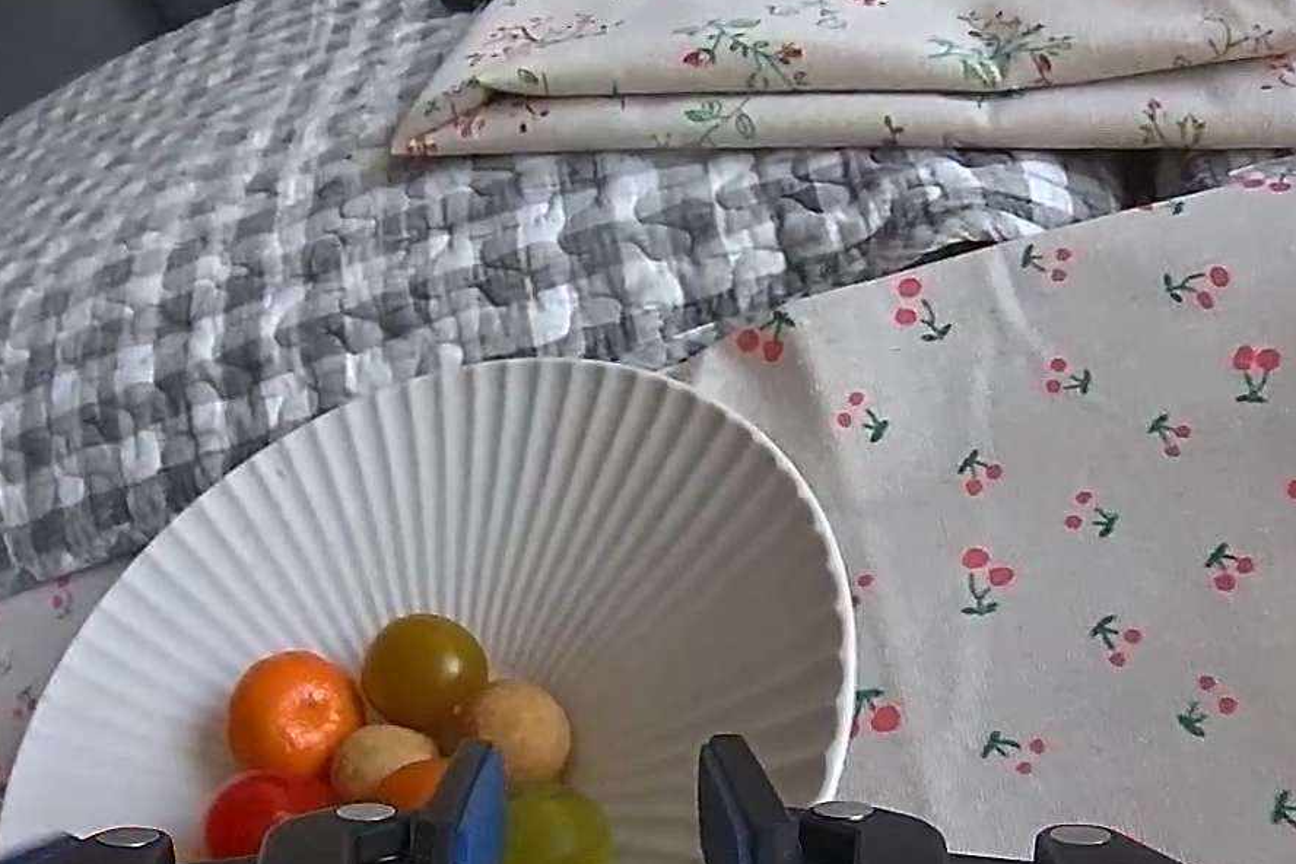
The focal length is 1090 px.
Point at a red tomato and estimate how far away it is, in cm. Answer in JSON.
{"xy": [228, 828], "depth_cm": 21.7}
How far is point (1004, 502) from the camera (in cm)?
24.9
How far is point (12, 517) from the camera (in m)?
0.36
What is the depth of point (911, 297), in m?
0.28
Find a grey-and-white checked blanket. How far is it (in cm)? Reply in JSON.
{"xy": [187, 254], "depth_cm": 39.1}
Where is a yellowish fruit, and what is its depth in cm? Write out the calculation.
Location: (381, 747)
Edge pixels: (331, 787), (415, 731)
Apparent span = sqrt((415 - 331)**2 + (787 - 731)**2) = 101 px
Real span ~ 2.3 cm
Depth = focal length * real span / apparent span = 1090 * 2.3 / 101 = 24.8 cm
